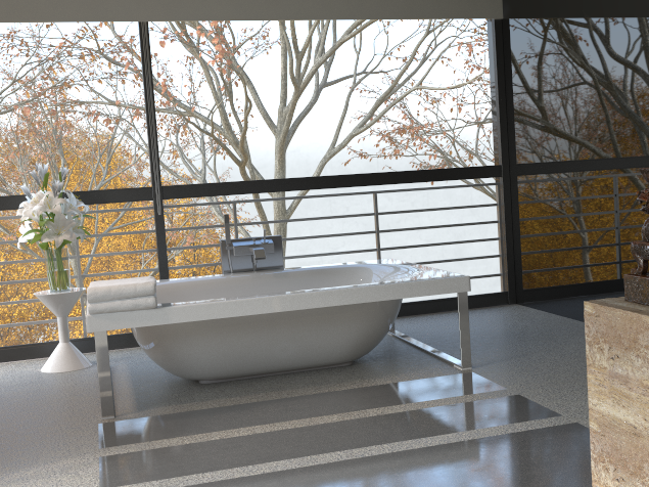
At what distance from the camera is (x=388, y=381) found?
15.5 feet

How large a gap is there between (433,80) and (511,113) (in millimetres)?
2093

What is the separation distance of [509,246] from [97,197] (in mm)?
3039

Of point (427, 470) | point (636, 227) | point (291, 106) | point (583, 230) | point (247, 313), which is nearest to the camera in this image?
point (427, 470)

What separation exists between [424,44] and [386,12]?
2360 mm

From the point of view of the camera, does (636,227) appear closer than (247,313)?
No

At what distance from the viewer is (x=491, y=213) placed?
29.3 feet

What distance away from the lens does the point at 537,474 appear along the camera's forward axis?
3.13 meters

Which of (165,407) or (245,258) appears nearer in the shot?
(165,407)

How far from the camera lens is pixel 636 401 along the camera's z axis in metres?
2.24

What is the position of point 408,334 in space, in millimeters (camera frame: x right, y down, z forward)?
(560, 603, 6018)

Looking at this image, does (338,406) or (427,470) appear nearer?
(427,470)

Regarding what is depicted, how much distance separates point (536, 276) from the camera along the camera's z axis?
6587mm

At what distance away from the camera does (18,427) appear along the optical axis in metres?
4.38

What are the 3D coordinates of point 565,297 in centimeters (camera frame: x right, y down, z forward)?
(167, 37, 617)

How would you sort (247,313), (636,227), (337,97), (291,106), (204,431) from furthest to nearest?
(291,106) > (337,97) > (636,227) > (247,313) > (204,431)

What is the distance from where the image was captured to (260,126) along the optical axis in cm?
809

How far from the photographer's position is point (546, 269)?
642cm

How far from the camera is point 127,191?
6227mm

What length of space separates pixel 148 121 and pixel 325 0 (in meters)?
1.50

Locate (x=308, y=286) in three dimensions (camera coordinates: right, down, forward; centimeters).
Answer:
(-10, 27, 574)

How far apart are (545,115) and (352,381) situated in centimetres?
260

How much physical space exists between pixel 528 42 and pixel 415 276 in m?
2.38
